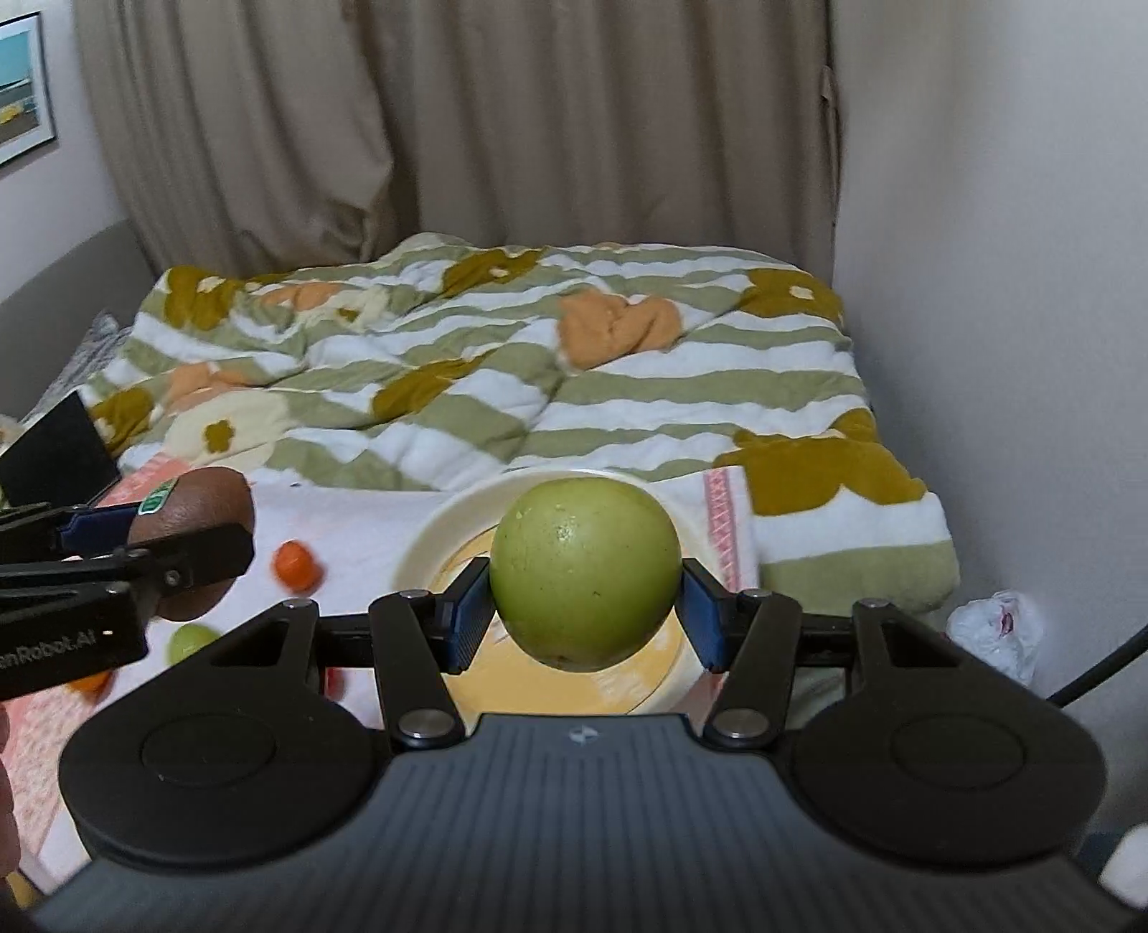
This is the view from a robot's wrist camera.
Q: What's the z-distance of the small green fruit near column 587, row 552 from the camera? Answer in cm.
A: 11.9
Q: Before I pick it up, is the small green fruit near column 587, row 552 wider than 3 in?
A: no
